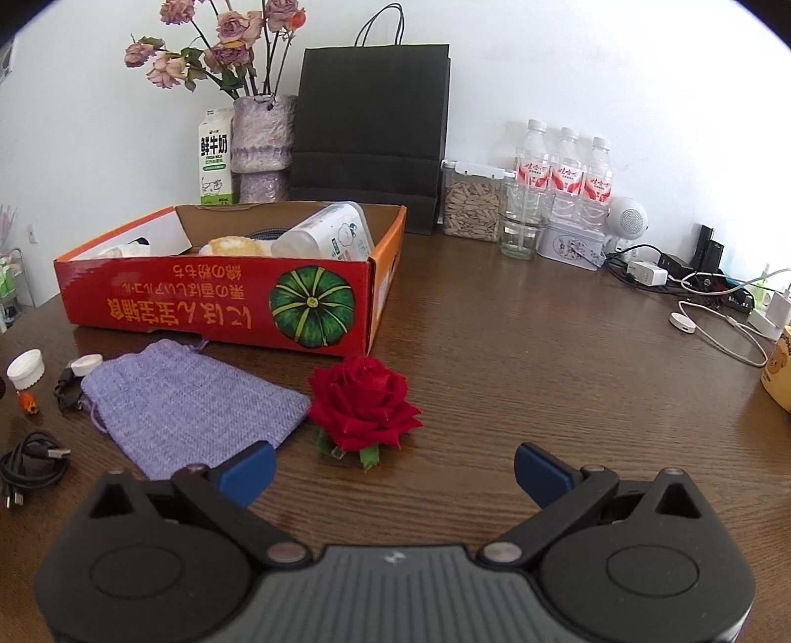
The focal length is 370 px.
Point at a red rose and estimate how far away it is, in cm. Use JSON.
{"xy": [363, 403], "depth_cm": 18.6}
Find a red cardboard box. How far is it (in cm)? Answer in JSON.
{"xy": [207, 301], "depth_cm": 24.1}
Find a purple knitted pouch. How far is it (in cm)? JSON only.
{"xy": [193, 410], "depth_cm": 20.2}
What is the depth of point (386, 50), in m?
0.44
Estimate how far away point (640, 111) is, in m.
0.47
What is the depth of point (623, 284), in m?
0.49
